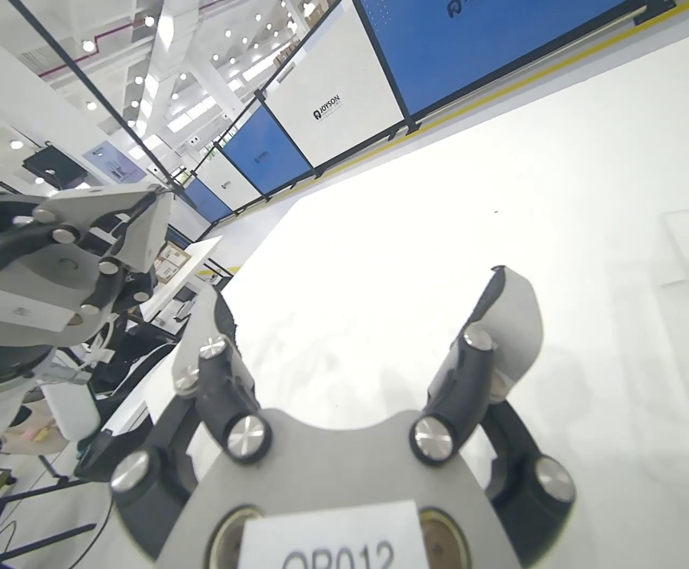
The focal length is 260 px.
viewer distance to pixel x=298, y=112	2.43 m
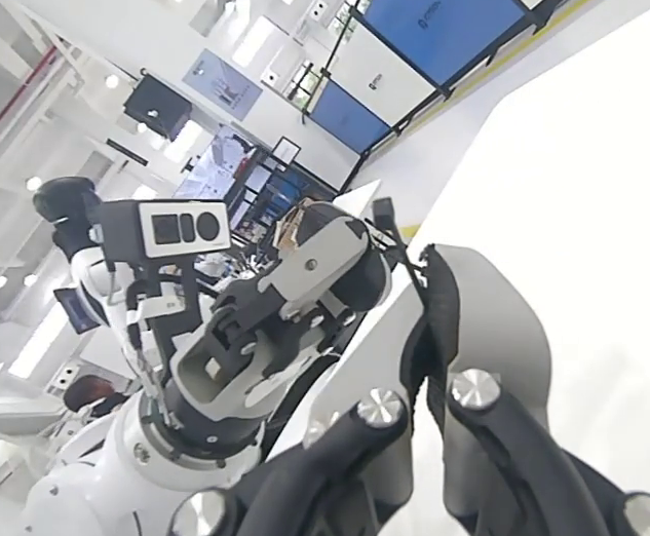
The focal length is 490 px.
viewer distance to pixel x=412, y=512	0.33 m
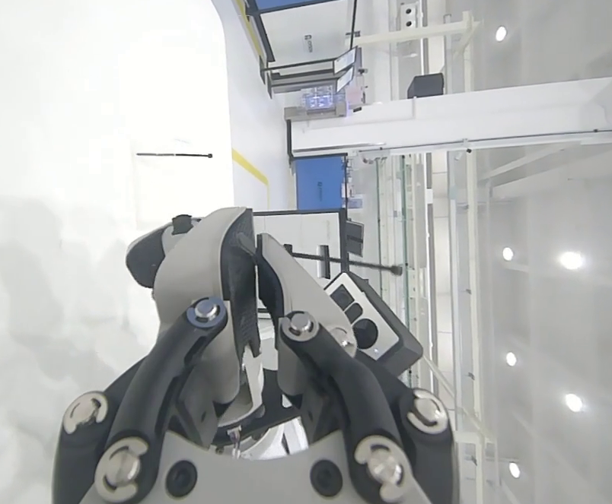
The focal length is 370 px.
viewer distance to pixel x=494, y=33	3.97 m
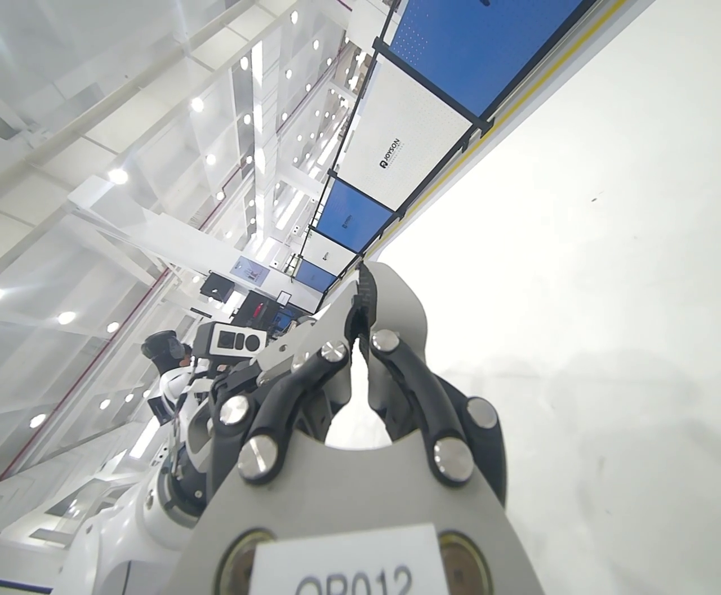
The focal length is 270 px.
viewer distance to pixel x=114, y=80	3.49 m
